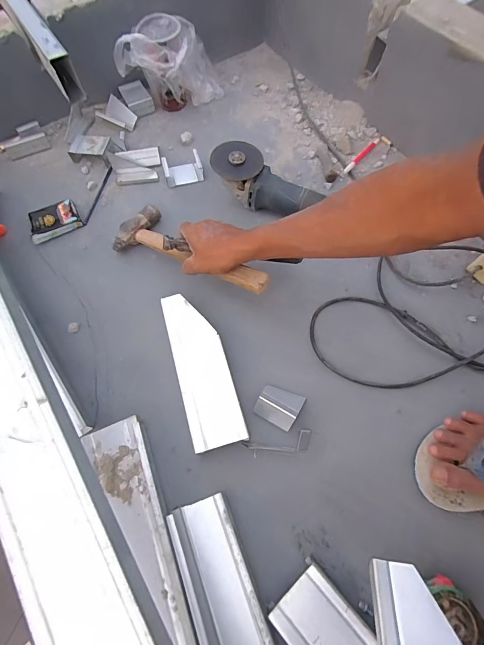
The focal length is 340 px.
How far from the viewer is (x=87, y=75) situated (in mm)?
737

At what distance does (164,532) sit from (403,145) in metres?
0.83

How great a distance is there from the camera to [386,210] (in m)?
0.33

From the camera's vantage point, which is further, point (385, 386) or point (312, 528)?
point (385, 386)

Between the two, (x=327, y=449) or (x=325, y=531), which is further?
(x=327, y=449)

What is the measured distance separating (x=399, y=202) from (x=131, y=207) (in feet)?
1.75

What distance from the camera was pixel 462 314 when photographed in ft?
1.89

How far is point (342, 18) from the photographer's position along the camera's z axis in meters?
0.80

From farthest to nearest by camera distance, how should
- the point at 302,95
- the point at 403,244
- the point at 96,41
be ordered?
the point at 302,95
the point at 96,41
the point at 403,244

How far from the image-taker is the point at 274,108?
31.43 inches

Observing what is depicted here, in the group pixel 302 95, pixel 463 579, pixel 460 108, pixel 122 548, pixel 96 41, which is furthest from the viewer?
pixel 302 95

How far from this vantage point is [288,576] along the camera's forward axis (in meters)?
0.42

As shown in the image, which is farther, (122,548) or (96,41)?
(96,41)

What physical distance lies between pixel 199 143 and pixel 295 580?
31.85 inches

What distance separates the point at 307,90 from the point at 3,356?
2.839 feet

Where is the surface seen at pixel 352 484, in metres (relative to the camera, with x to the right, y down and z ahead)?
(0.155, 0.226, 0.480)

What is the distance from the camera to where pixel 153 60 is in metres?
0.68

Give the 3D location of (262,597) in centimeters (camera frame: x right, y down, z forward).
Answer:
(2.5, 31.6, 40.0)

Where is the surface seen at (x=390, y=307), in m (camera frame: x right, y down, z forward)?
(0.255, -0.027, 0.579)

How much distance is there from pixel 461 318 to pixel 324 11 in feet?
2.61

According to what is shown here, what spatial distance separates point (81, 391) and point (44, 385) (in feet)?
0.57

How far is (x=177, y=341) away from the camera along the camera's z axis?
0.54 m

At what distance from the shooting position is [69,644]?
0.27 meters
